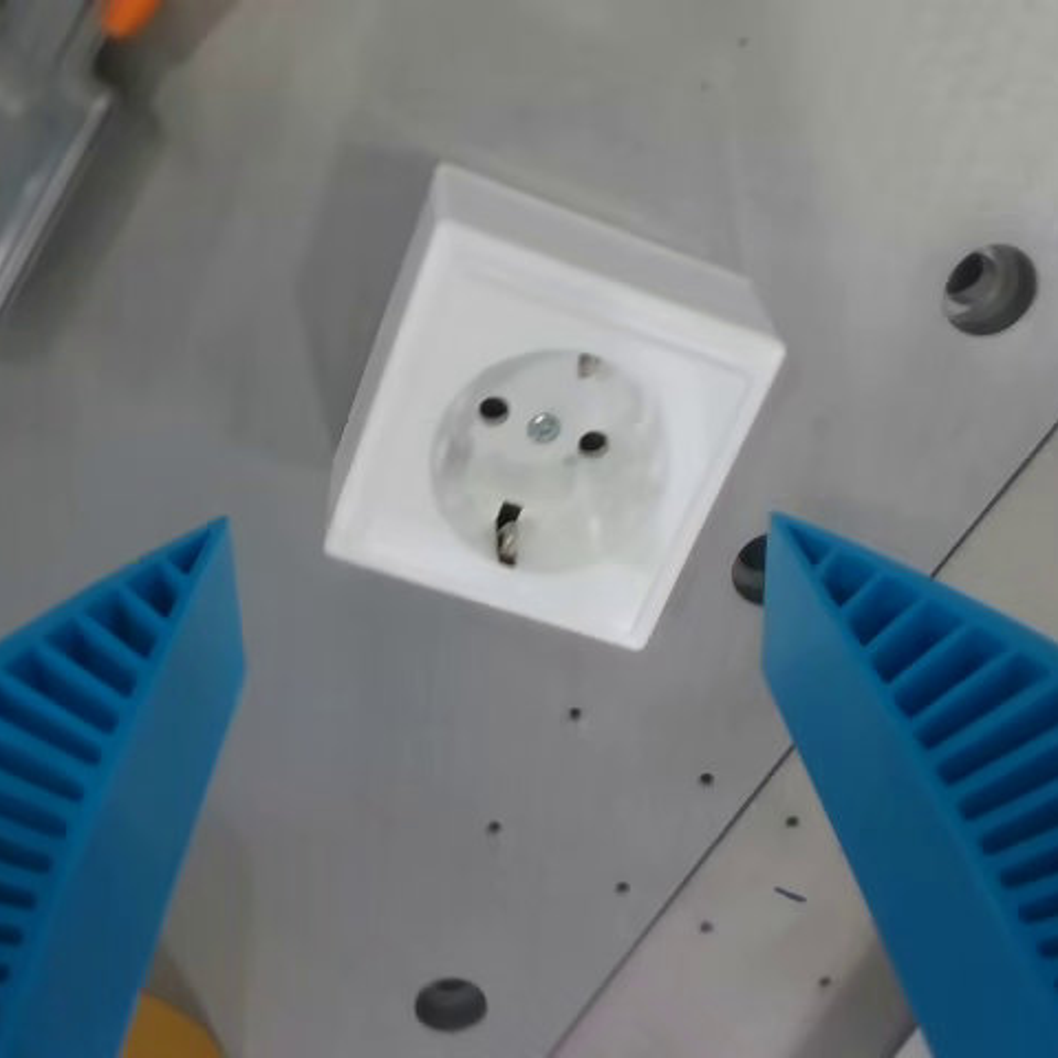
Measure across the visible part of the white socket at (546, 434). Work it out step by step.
Physical size: about 7.3 cm
Endpoints: (485, 602), (621, 234)
Apparent size = sqrt((621 - 485)^2 + (602 - 234)^2) = 392 px
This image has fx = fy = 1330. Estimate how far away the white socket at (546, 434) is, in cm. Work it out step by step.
Distance = focal length * physical size / apparent size = 1330 * 7.3 / 392 = 24.8 cm
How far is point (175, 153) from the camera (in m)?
0.25
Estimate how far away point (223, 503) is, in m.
0.28
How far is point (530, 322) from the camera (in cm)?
21.1
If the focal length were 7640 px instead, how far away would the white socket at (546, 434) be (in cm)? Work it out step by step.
Distance = focal length * physical size / apparent size = 7640 * 7.3 / 392 = 142.3 cm
